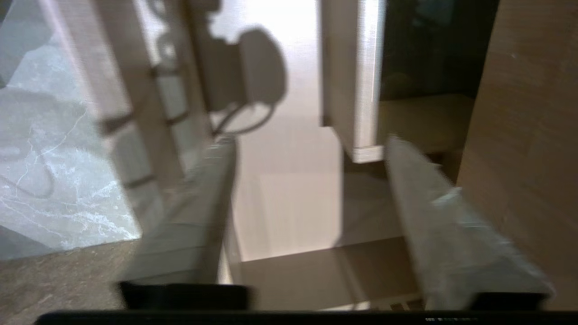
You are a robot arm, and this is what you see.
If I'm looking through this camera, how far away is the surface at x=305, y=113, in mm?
418 mm
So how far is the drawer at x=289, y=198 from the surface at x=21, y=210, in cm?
69.4 cm
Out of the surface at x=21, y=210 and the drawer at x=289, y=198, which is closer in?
The drawer at x=289, y=198
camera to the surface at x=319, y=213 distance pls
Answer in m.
0.513 m
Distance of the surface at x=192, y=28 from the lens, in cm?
34.3 cm
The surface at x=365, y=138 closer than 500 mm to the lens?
Yes
